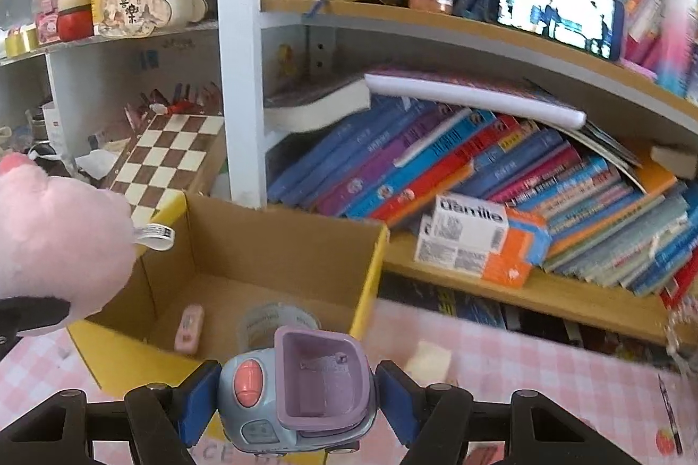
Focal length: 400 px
**Question:** the toy car how wide
I need it in cm.
**Answer:** 5.2 cm

**Question:** Which is more close to camera, the plush at column 60, row 238 or the toy car?
**Answer:** the toy car

**Question:** Distance from the toy car at column 302, row 394 to the plush at column 60, row 238? I need it in cm.
**Answer:** 11.5 cm

